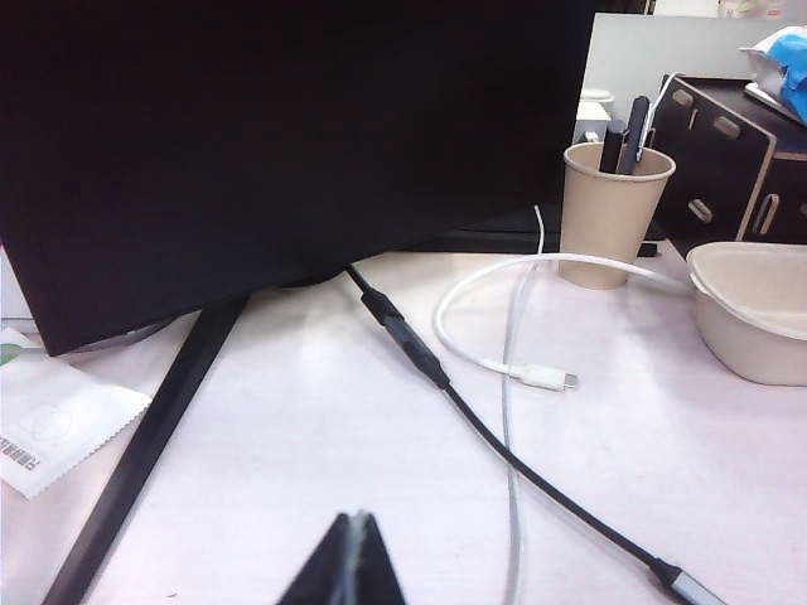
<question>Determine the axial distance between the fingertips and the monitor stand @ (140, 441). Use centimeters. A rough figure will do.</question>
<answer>16 cm</answer>
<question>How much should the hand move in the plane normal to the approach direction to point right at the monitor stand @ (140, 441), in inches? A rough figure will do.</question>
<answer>Left: 5 in, down: 5 in</answer>
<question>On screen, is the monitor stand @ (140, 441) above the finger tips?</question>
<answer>Yes</answer>
